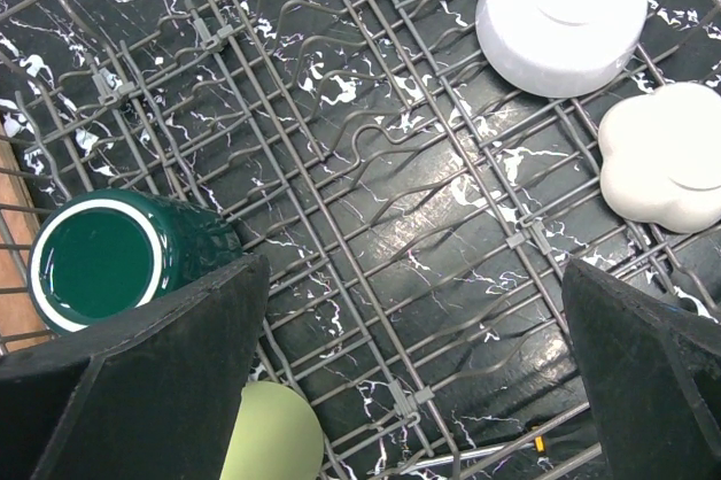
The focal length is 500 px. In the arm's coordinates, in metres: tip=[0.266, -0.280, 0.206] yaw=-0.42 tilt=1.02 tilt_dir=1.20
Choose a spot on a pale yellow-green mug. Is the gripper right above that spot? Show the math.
Pale yellow-green mug: pixel (277, 436)
Spot straight below the gripper: (436, 276)
Gap right in the picture ≈ -0.088 m
Gap up in the picture ≈ -0.091 m
Picture right, in the arm's axes = (cos(yaw), sin(yaw)) = (cos(-0.42), sin(-0.42)) = (0.913, -0.408)
Picture up, in the arm's axes = (-sin(yaw), cos(yaw)) = (0.408, 0.913)
Move = gap right * picture right + gap up * picture up = -0.088 * (0.913, -0.408) + (-0.091) * (0.408, 0.913) = (-0.117, -0.047) m
Target = tip + move = (0.266, -0.280) + (-0.117, -0.047) = (0.149, -0.327) m
Distance to move = sqrt((-0.117)^2 + (-0.047)^2) = 0.126 m
Lined up (within 0.02 m)? 0.126 >= 0.02, so no
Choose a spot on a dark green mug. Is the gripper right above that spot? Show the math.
Dark green mug: pixel (128, 244)
Spot straight below the gripper: (436, 276)
Gap right in the picture ≈ -0.156 m
Gap up in the picture ≈ 0.015 m
Picture right, in the arm's axes = (cos(yaw), sin(yaw)) = (cos(-0.42), sin(-0.42)) = (0.913, -0.408)
Picture up, in the arm's axes = (-sin(yaw), cos(yaw)) = (0.408, 0.913)
Move = gap right * picture right + gap up * picture up = -0.156 * (0.913, -0.408) + 0.015 * (0.408, 0.913) = (-0.136, 0.077) m
Target = tip + move = (0.266, -0.280) + (-0.136, 0.077) = (0.130, -0.203) m
Distance to move = sqrt((-0.136)^2 + 0.077^2) = 0.156 m
Lined up (within 0.02 m)? 0.156 >= 0.02, so no
